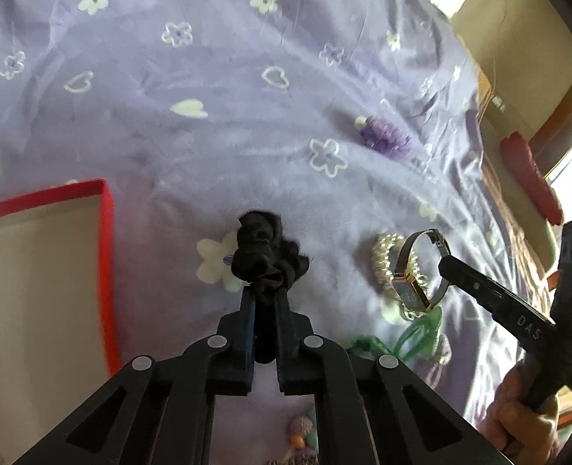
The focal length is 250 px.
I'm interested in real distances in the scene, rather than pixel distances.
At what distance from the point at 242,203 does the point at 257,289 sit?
3.33 inches

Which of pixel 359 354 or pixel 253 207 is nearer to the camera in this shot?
pixel 359 354

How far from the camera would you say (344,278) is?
0.186 meters

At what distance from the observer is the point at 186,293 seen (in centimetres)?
14.0

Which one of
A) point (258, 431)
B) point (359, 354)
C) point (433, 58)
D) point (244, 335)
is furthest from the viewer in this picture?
point (433, 58)

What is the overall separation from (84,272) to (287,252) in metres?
0.132

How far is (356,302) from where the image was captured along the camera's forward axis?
0.181m

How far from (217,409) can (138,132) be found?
217 millimetres

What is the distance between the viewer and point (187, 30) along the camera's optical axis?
0.222 m

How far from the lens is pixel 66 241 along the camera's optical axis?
4.66 inches

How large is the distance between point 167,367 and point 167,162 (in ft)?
0.510

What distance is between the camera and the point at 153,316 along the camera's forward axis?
0.125m

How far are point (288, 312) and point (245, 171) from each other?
130 millimetres

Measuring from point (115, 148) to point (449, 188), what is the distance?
49.1 centimetres

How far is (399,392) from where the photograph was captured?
0.055m

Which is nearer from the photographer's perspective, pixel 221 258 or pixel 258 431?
pixel 258 431

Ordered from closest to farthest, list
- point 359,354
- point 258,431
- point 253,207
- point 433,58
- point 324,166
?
point 258,431, point 359,354, point 253,207, point 324,166, point 433,58

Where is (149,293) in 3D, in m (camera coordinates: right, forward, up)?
(-0.083, 0.131, -0.038)

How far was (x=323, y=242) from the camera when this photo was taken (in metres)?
0.193

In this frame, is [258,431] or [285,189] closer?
[258,431]

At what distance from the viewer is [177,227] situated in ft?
0.515

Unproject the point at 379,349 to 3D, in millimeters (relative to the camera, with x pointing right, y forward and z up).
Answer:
(68, 152, -83)

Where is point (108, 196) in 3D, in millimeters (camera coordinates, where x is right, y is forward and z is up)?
(-116, 130, 24)
